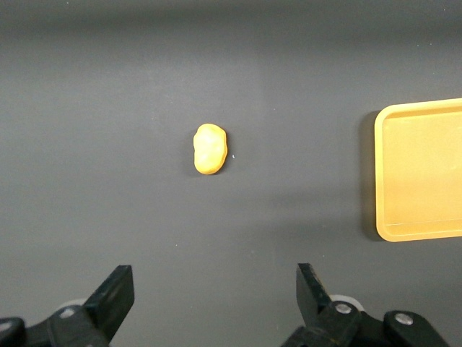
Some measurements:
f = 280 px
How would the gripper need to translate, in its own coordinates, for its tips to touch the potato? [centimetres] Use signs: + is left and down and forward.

3.1, -8.0, 34.3

